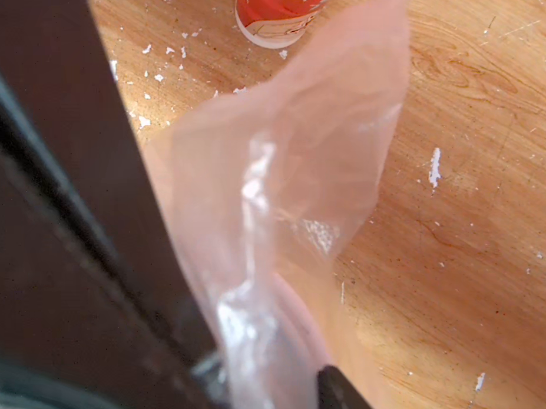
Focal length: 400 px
Operator: does the camera sit more than 20 cm from the point at (x=245, y=42)
True or false?
Robot: True.
Operator: As seen in the photo, which lies farther from the camera: the point at (x=133, y=55) or the point at (x=545, y=250)?
Robot: The point at (x=545, y=250).
Operator: What is the distance between the camera and the point at (x=351, y=296)? Roughly is fine.
Robot: ~31 cm.
